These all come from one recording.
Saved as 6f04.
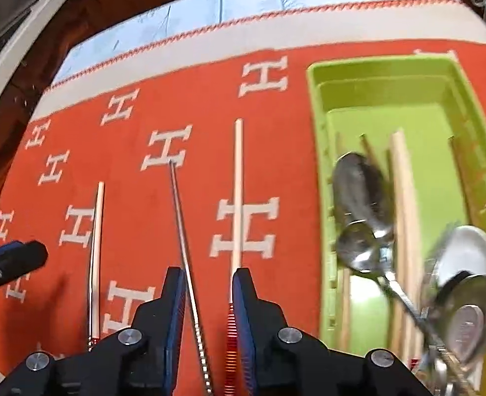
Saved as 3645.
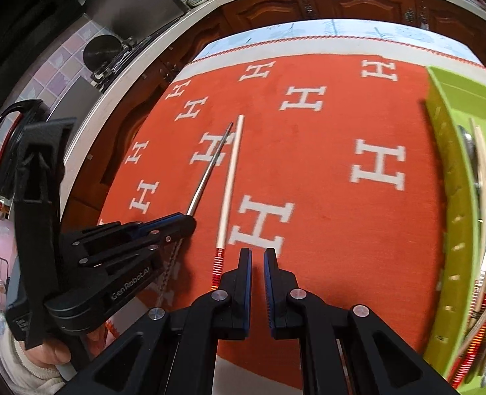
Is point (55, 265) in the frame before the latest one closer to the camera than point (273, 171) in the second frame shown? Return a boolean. false
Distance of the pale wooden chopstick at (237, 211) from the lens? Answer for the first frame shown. roughly 22.3 centimetres
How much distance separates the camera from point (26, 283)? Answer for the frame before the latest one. roughly 26.3 centimetres
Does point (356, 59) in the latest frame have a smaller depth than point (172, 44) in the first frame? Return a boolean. true
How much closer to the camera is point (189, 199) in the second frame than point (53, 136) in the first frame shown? 15.0 centimetres
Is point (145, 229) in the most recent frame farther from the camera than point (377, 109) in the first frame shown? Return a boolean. false
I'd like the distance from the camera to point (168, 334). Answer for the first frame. roughly 7.8 centimetres
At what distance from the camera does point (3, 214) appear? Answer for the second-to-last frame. roughly 33.4 centimetres
